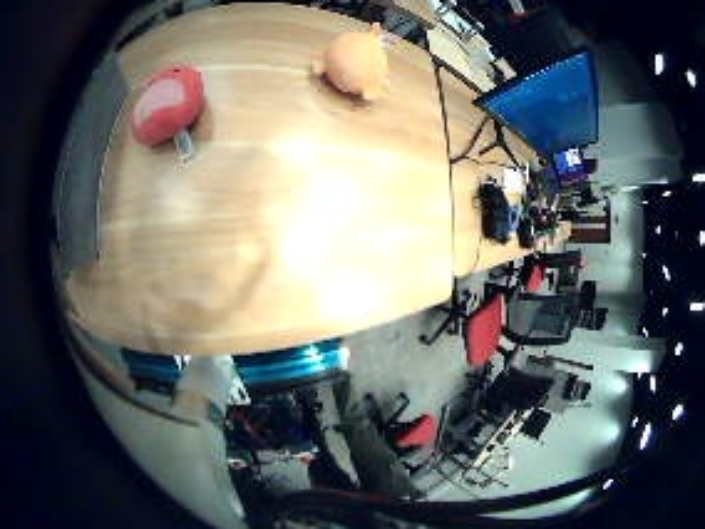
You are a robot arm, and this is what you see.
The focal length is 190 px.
1. Next, the distance between the peach toy @ (356, 60) and the spot at pixel (510, 80). Report lengths in cm.
around 39.2 centimetres
2. how far away is the spot at pixel (386, 366) from the camera in this shot
Report lengths in cm.
around 133.6 centimetres
3. Estimate the distance between the camera and the peach toy @ (356, 60). Report lengths in cm.
around 17.8 centimetres
